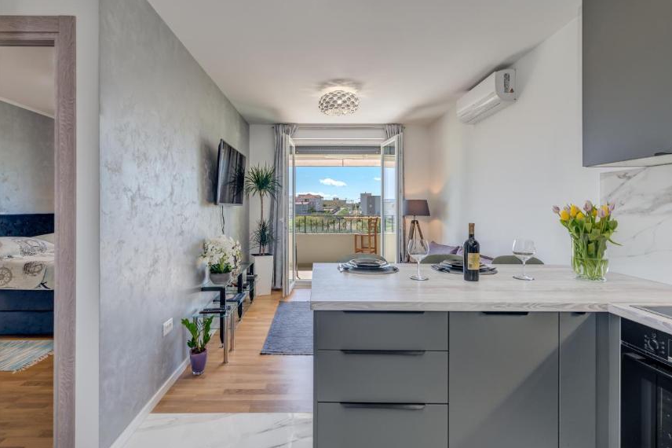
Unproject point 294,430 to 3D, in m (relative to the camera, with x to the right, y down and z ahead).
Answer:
(-0.25, 1.23, 2.09)

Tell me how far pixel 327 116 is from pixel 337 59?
2.17m

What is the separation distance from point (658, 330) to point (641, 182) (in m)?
1.06

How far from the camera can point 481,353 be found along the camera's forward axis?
4.69 feet

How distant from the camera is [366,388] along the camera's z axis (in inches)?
55.4

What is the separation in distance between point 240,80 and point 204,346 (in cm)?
267

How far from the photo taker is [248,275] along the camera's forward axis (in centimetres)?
440

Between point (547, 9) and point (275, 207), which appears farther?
point (275, 207)

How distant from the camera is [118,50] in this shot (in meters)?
1.89

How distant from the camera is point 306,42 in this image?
2.87m

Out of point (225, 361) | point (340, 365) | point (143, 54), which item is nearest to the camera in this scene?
point (340, 365)

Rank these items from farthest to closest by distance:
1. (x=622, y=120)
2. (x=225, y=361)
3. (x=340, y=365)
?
1. (x=225, y=361)
2. (x=622, y=120)
3. (x=340, y=365)

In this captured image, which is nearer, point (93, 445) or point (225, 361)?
point (93, 445)

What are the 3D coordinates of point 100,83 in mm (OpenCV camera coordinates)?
(-1173, -697, 1724)

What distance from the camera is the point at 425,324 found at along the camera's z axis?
1.42m

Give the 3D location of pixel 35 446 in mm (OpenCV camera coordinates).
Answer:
(-1679, 1238, 1902)

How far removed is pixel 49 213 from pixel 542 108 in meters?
5.97

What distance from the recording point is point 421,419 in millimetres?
1413

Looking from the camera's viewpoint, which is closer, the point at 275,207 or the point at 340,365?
the point at 340,365

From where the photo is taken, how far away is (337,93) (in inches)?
151

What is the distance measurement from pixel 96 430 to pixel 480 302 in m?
1.93

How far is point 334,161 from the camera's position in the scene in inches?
357

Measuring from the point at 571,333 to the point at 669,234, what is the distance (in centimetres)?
88
